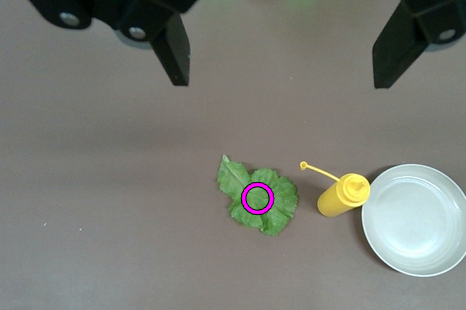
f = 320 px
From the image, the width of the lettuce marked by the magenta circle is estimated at 6 in.
